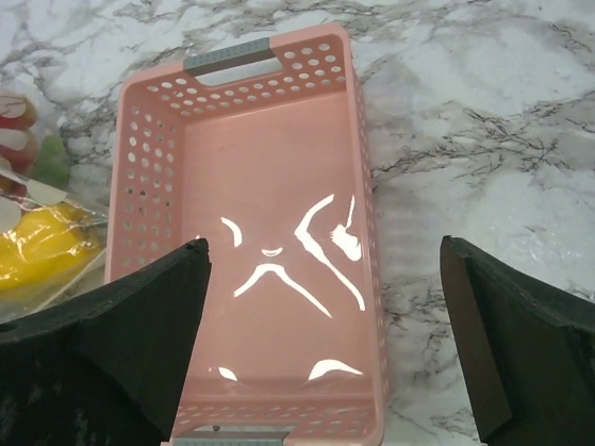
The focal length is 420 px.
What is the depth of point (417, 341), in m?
0.326
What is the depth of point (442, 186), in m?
0.350
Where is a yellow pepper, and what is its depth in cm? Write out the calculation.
Pixel: (49, 246)
Edges: (40, 209), (52, 280)
Size in pixels = √((52 − 40)² + (280 − 209)²) = 72 px
True size ≈ 6.2 cm
Depth = focal length × true size / size in pixels = 420 × 6.2 / 72 = 36.2 cm
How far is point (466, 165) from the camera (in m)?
0.348
